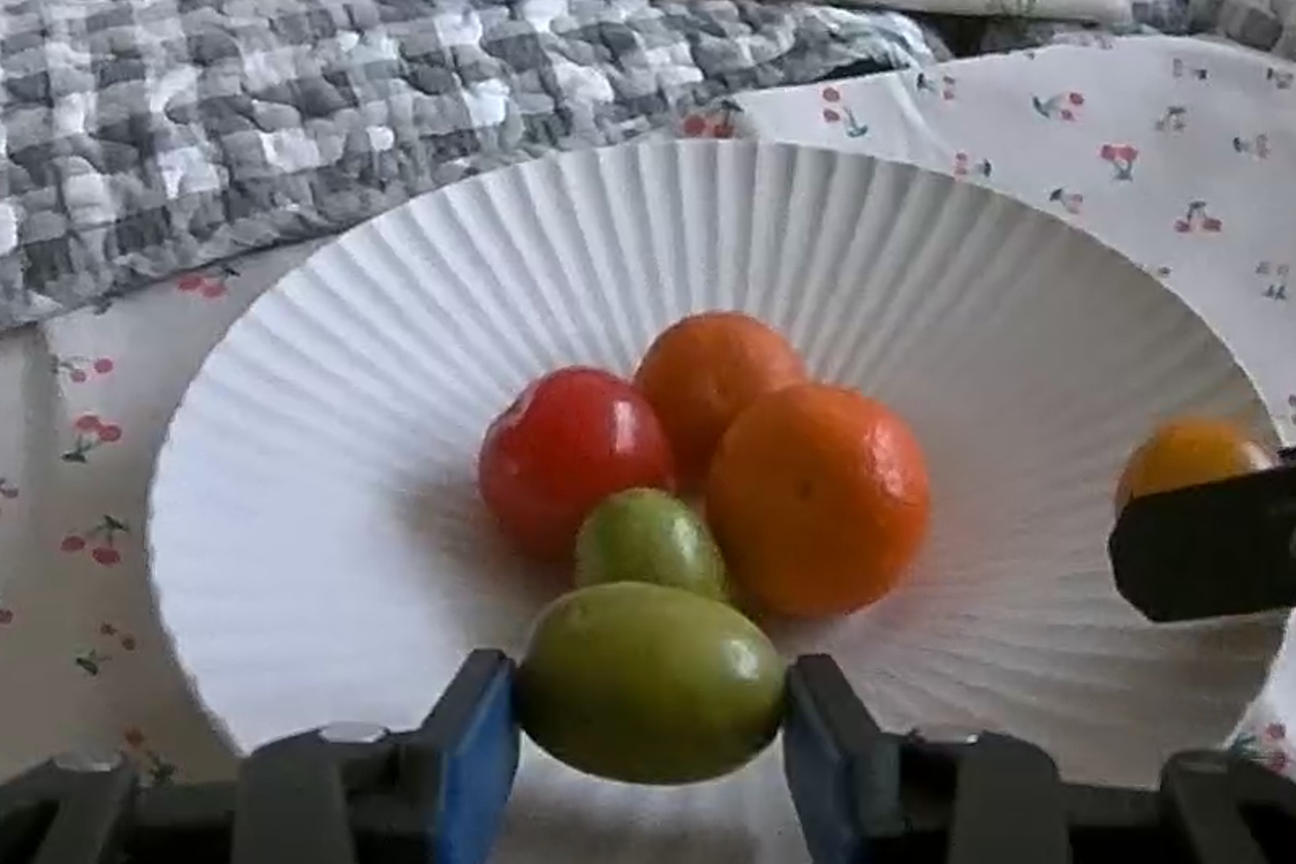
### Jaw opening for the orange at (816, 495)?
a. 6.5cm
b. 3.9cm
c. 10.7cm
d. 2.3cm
b

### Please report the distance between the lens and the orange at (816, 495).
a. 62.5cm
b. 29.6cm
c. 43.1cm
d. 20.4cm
d

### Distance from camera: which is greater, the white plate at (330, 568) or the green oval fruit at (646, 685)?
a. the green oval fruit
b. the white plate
b

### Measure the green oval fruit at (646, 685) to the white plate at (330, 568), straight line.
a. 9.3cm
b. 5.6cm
a

